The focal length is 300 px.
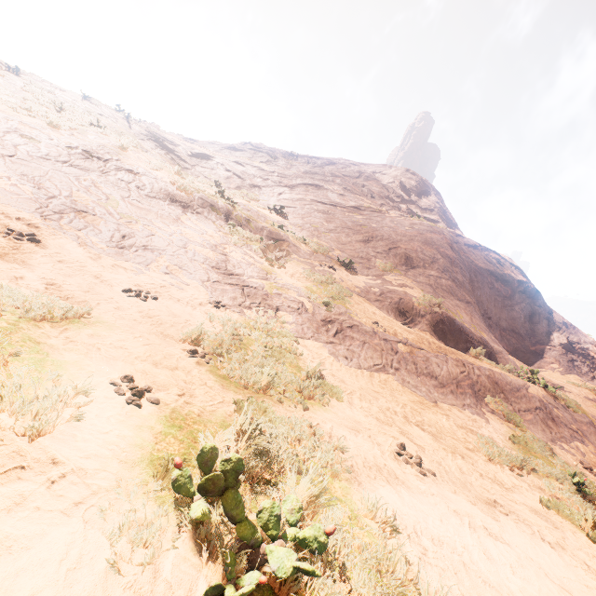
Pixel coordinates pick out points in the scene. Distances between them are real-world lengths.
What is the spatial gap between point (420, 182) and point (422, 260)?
79.8ft

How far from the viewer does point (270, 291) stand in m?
8.68

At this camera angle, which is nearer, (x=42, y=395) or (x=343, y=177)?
(x=42, y=395)

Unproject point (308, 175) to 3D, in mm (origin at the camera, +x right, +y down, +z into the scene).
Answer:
(1037, -11853, 28844)

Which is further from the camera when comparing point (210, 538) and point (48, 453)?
point (48, 453)

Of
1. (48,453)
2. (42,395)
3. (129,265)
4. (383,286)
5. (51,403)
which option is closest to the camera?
(48,453)

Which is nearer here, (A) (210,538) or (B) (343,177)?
(A) (210,538)

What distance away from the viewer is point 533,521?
406cm

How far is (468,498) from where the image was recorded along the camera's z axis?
3889 mm

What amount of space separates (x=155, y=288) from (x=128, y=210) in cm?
390

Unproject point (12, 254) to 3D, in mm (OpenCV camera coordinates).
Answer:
(-5103, -774, 5328)

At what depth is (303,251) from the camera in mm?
13297

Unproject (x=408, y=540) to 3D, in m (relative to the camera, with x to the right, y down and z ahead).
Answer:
(0.97, 2.14, 2.62)

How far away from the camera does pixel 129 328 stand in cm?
469

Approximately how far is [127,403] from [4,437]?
94cm

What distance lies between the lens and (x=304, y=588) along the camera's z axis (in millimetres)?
1661

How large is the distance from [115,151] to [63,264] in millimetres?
8043

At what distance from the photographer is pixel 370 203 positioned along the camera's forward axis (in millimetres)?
26297

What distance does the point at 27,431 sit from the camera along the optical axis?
2008 mm

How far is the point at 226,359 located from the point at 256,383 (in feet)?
2.37

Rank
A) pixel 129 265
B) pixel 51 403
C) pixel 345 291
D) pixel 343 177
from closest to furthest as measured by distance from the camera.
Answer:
pixel 51 403
pixel 129 265
pixel 345 291
pixel 343 177

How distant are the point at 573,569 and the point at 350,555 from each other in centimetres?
325

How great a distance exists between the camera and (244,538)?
1.75 m
